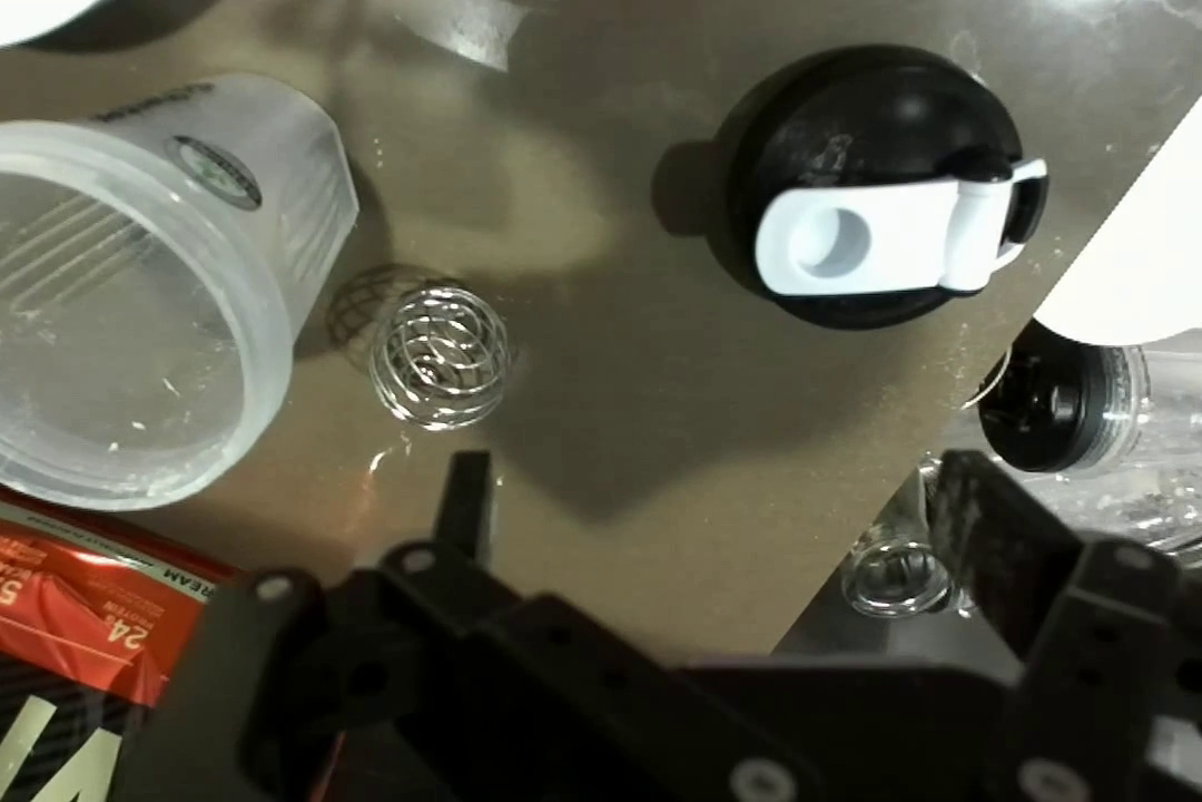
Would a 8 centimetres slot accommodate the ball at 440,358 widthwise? Yes
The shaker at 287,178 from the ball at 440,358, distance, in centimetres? Around 11.6 centimetres
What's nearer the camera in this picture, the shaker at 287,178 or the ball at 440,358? The shaker
